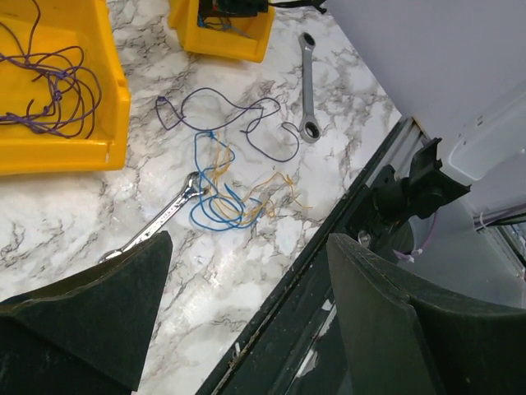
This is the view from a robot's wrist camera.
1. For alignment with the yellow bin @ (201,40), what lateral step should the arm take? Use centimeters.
Left by 7.2cm
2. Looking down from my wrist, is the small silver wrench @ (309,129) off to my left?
No
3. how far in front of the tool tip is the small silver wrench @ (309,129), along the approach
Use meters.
0.337m
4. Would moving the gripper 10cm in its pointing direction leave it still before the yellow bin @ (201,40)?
Yes
